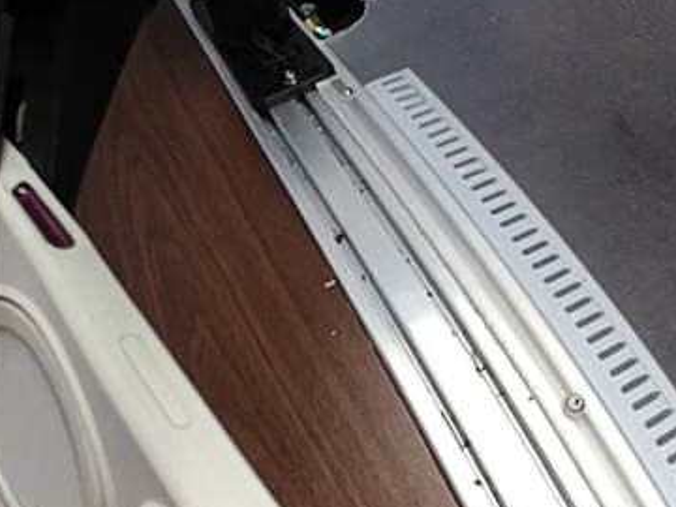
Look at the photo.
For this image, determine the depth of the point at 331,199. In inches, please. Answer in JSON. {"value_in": 16.0}
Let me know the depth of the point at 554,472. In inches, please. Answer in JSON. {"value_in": 11.2}
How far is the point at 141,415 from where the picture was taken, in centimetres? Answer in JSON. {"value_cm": 8.4}
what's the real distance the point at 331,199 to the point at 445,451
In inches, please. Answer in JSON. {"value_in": 7.0}
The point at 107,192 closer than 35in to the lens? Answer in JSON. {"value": true}
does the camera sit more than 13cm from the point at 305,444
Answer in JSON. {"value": true}
